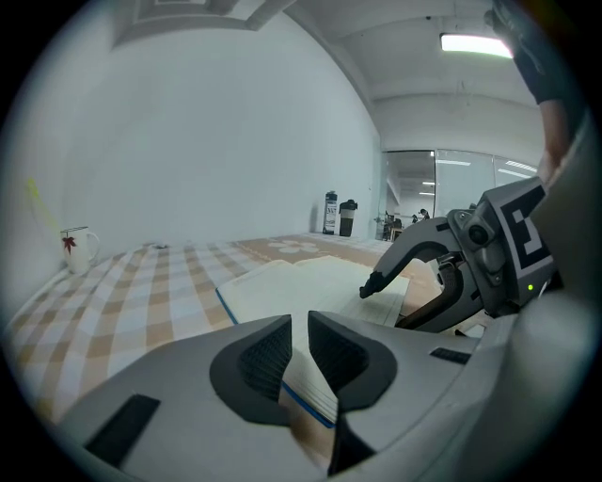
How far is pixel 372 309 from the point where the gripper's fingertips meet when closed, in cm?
11.3

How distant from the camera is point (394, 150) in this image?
207.7 centimetres

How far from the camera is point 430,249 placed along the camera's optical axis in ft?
0.374

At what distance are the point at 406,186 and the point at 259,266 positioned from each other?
4.130 m

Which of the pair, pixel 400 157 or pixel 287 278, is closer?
pixel 287 278

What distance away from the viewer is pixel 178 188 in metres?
0.330

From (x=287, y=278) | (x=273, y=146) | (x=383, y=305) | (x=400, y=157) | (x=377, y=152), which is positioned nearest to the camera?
(x=383, y=305)

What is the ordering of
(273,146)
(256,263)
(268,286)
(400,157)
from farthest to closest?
(400,157), (273,146), (256,263), (268,286)

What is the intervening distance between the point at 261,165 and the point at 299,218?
1.106 feet

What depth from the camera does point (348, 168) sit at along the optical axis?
113.4 cm

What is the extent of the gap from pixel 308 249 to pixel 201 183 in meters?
0.411

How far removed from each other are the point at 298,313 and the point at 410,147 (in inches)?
123.62

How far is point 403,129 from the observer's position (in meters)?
1.842

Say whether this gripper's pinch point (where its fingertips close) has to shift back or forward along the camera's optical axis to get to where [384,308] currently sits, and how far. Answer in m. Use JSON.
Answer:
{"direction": "forward", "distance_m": 0.058}

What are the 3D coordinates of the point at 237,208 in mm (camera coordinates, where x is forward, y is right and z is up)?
(492, -236, 115)

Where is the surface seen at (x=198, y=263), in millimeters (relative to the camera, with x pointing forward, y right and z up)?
(270, -225, -52)

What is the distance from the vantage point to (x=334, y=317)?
3.64 inches

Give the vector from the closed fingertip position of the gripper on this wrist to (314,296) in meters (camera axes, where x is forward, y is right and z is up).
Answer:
(0.089, 0.012, -0.030)

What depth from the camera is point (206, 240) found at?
1.391 ft

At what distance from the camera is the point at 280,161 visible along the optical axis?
0.600 m

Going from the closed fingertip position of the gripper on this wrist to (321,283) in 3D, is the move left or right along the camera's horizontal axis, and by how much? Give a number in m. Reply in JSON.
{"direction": "right", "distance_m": 0.027}

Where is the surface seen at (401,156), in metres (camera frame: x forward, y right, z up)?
(2.239, 1.988, 1.653)

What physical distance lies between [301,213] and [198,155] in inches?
21.25

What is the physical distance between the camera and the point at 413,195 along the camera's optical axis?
296.4cm

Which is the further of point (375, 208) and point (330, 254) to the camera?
point (375, 208)

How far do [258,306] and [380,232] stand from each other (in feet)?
8.498

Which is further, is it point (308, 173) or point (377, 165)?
point (377, 165)
